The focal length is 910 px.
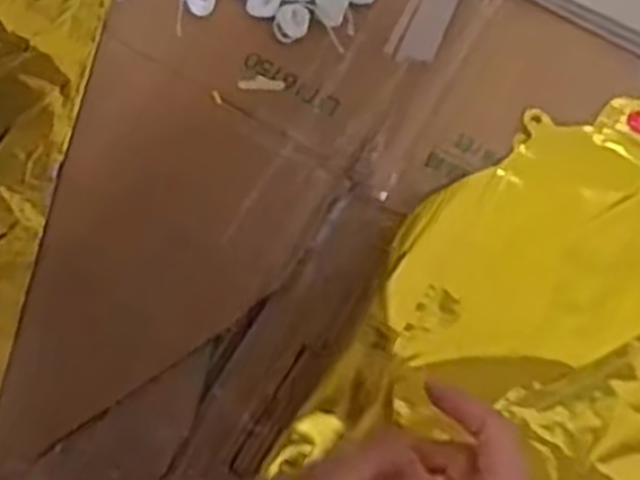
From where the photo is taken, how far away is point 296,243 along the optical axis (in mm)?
511

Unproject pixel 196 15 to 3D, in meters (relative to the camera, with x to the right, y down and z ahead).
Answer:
(-0.077, -0.140, 0.552)

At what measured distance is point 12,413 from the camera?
0.461m

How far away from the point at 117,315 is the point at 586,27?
1.087 feet

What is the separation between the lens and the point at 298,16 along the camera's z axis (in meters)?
0.559

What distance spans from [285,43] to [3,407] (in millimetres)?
269

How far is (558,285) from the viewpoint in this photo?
1.703 ft

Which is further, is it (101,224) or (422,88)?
(422,88)

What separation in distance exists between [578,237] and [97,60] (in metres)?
0.290

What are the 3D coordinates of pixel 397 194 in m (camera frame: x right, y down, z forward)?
(0.041, -0.026, 0.527)

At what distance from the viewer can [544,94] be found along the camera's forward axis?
0.559 metres

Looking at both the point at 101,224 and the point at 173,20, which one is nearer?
the point at 101,224

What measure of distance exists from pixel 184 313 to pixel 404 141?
0.533ft

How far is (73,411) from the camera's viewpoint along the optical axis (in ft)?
1.535

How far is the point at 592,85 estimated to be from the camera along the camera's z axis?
56.4cm

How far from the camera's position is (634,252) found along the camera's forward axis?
0.528 metres

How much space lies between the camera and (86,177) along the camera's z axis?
19.90 inches

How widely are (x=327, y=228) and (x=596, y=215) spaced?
14.6cm

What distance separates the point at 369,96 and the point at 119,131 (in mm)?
151

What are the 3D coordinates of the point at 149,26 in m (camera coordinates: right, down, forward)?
(-0.106, -0.132, 0.544)
